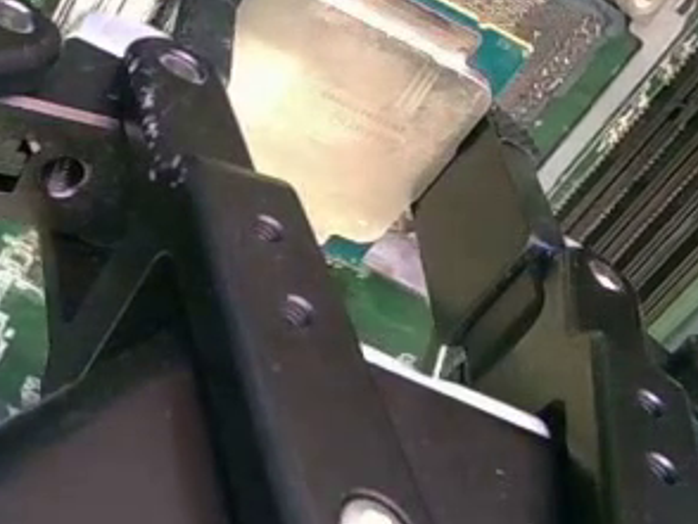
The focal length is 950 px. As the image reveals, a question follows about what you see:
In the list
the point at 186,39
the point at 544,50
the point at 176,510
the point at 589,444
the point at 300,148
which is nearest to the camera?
the point at 176,510

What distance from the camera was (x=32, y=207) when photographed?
0.101 m

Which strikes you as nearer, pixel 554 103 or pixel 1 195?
pixel 1 195

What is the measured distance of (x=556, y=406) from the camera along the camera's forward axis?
0.332 ft

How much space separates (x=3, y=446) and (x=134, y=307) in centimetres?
2.9

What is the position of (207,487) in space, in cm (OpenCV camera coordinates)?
(-1.0, 1.6, 6.8)

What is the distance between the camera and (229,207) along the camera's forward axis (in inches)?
3.34

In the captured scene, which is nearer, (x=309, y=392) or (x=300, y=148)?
(x=309, y=392)

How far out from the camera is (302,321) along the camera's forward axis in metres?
0.079

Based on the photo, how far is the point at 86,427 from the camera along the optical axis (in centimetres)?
6.7

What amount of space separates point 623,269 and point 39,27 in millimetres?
166

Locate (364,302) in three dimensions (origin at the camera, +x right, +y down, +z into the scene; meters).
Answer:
(0.003, 0.009, 0.236)

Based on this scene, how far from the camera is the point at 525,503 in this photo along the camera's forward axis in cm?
8.6

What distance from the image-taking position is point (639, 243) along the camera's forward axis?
0.743 ft

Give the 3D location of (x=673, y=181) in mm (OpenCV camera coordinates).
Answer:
(73, -19, 217)

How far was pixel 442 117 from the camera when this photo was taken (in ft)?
0.474

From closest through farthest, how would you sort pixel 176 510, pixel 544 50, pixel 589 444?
pixel 176 510, pixel 589 444, pixel 544 50

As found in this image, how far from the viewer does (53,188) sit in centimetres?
10.2

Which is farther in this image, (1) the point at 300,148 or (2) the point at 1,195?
(1) the point at 300,148

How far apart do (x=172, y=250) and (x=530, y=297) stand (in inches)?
2.08

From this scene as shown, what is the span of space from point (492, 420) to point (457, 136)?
6.5 centimetres

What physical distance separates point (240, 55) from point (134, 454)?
0.080 metres

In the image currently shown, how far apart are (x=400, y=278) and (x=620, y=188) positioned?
0.055 meters
